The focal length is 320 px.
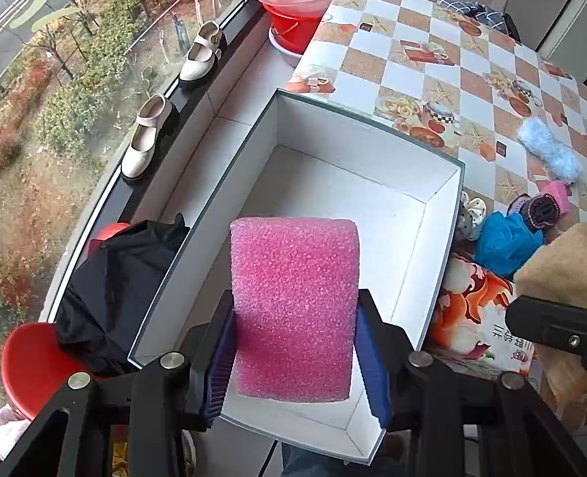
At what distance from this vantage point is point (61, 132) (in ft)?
2.214

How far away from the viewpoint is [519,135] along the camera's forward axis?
1.303 feet

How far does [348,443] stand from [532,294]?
214 mm

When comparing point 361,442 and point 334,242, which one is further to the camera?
point 361,442

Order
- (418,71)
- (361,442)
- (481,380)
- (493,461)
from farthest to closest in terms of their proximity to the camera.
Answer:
(418,71) > (361,442) > (481,380) > (493,461)

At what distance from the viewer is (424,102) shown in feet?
1.383

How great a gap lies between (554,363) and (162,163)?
92.1 centimetres

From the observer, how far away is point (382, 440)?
207 mm

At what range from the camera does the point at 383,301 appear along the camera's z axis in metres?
0.332

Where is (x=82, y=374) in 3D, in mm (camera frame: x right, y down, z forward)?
(-56, 37, 68)

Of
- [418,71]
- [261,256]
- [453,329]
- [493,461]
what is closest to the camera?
[493,461]

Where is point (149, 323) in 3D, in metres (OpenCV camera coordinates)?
(-0.112, 0.068, 0.228)

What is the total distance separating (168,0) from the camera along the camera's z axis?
0.761m

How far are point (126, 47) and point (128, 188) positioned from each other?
43.3 cm

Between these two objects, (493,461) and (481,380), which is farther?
(481,380)

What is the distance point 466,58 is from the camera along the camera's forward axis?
460 mm

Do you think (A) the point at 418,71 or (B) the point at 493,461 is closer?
(B) the point at 493,461

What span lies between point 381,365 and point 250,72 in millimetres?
1257

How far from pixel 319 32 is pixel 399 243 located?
0.374 m

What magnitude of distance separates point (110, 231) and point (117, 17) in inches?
23.61

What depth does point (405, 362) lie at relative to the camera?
79mm

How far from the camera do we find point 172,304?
0.265 metres

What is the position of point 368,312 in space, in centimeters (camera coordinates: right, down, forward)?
(2.5, 2.4, 10.2)
